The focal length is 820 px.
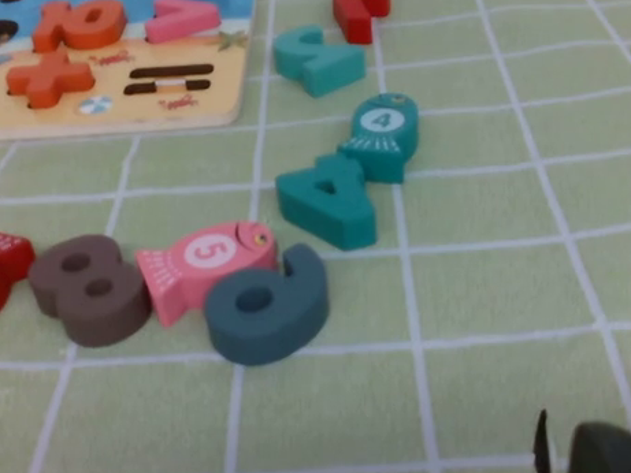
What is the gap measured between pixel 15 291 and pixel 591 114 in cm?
20.8

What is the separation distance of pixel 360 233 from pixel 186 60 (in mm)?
143

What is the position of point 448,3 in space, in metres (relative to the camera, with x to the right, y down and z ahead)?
(0.061, -0.108, 0.388)

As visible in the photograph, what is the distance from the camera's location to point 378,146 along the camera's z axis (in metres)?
0.278

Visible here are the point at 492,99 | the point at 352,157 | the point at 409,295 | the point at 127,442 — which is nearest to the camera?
the point at 127,442

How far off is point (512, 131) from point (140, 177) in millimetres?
134

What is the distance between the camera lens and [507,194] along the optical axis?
0.272 meters

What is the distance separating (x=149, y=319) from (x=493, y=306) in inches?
3.83

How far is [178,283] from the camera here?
231 mm

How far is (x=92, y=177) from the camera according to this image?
0.297m

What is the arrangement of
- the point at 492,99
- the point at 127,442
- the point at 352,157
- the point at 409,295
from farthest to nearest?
the point at 492,99 > the point at 352,157 > the point at 409,295 > the point at 127,442

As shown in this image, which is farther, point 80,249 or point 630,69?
point 630,69

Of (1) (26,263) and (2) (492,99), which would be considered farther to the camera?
(2) (492,99)

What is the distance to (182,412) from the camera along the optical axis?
0.685 feet

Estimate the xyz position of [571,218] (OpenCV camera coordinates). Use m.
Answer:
(0.079, -0.006, 0.260)

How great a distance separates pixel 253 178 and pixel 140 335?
8.1cm

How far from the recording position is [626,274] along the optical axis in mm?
239

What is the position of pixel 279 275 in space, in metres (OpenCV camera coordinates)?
(-0.010, 0.011, 0.229)

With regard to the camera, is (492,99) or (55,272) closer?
(55,272)

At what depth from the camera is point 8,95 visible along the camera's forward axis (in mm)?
338

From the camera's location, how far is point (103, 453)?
0.200 meters

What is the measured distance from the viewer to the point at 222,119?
32.0 centimetres

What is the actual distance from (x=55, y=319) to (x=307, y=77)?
149 mm
